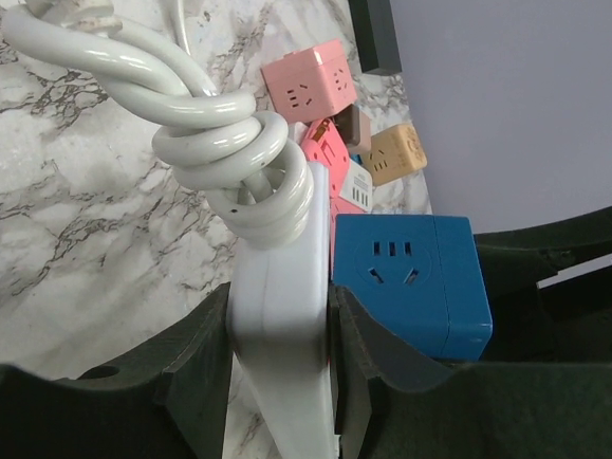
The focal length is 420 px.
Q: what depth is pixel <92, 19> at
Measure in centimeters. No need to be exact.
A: 9 centimeters.
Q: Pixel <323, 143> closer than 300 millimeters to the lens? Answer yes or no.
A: No.
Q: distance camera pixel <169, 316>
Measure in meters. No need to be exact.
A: 0.27 meters.
